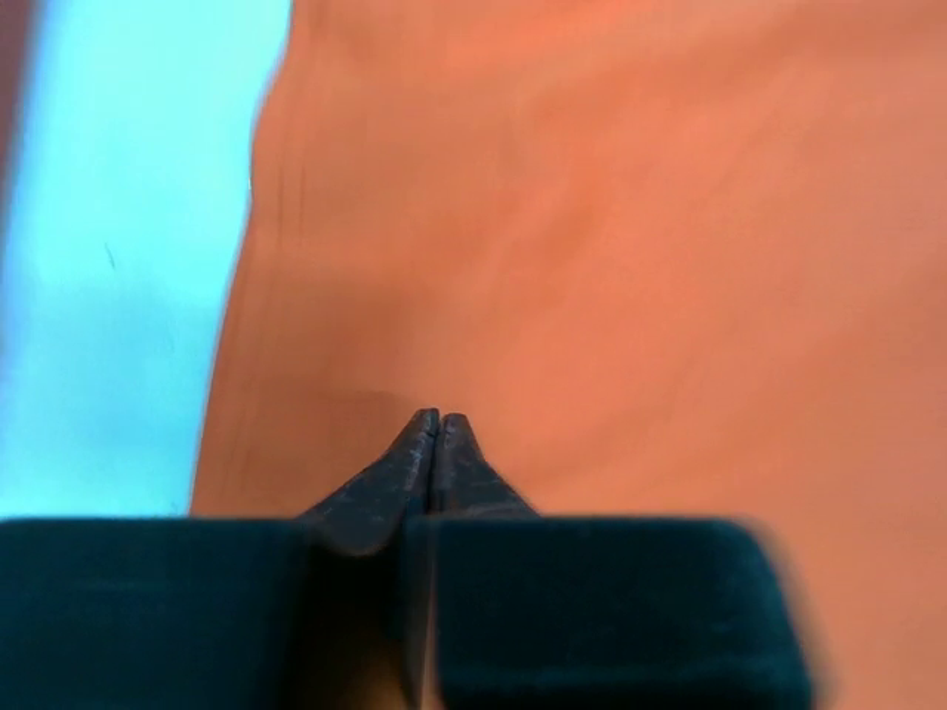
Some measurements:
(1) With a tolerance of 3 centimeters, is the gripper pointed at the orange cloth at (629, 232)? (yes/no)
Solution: No.
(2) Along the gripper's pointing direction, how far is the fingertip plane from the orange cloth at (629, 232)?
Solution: Approx. 8.5 centimeters.
